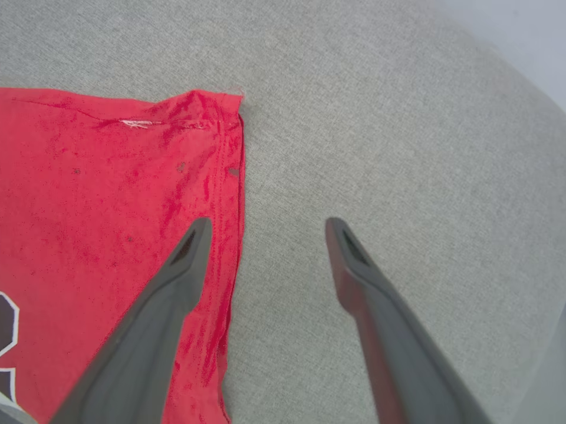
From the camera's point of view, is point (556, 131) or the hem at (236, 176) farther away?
point (556, 131)
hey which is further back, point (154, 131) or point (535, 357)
point (535, 357)
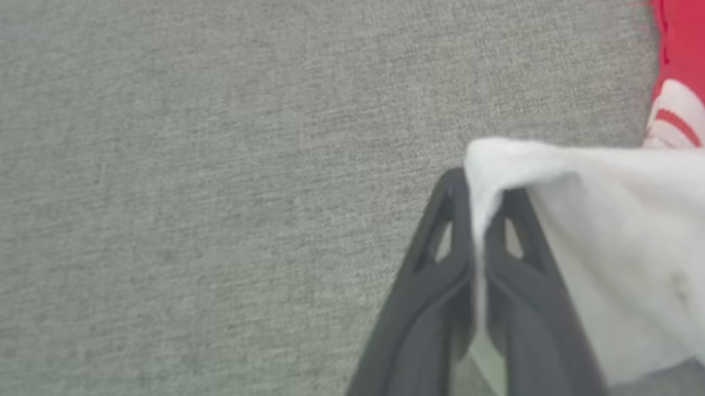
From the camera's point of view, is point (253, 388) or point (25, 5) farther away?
point (25, 5)
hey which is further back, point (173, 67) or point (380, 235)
point (173, 67)
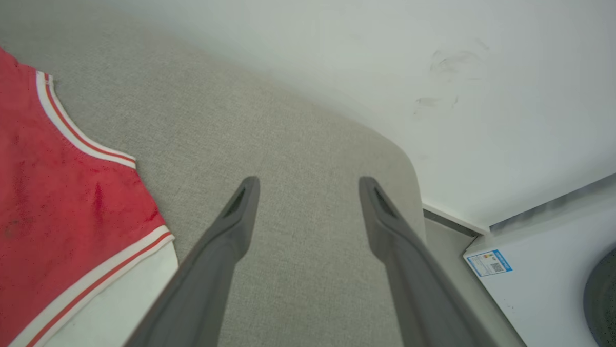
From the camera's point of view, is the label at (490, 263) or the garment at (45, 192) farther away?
label
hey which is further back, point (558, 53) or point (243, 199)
point (558, 53)
